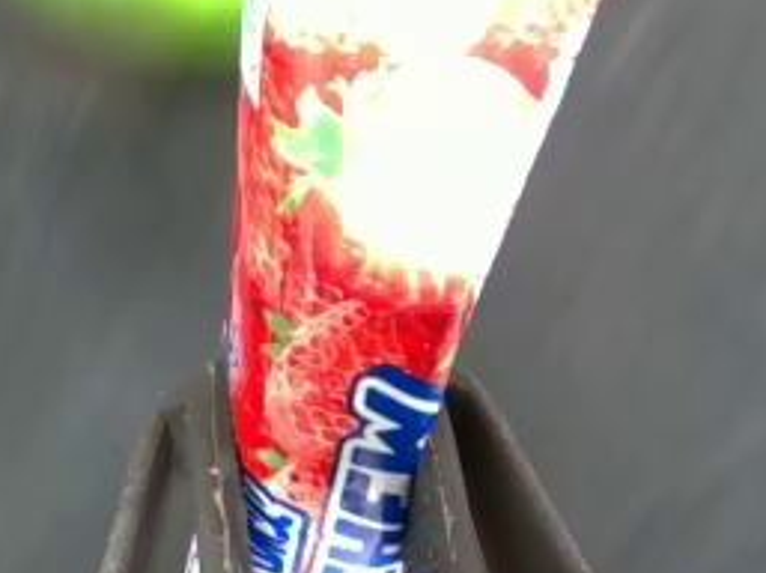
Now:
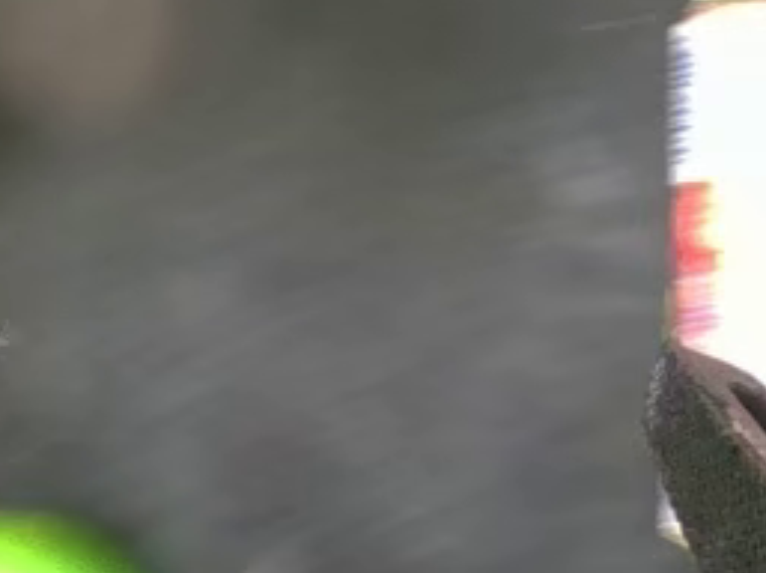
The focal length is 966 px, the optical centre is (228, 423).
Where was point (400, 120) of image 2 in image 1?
out of view
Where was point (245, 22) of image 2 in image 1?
out of view
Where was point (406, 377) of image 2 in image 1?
out of view
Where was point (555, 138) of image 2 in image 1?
out of view
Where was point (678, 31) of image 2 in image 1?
out of view
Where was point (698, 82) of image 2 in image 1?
out of view
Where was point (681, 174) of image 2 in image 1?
out of view
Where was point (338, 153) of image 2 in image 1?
out of view
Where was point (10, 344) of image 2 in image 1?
out of view
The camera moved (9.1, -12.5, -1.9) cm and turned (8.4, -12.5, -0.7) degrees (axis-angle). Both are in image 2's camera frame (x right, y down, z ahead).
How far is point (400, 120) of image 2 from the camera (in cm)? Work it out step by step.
In image 1: out of view, so can't triangulate
Depth: about 22.3 cm
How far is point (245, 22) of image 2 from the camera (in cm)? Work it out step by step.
In image 1: out of view, so can't triangulate
Depth: about 21.6 cm
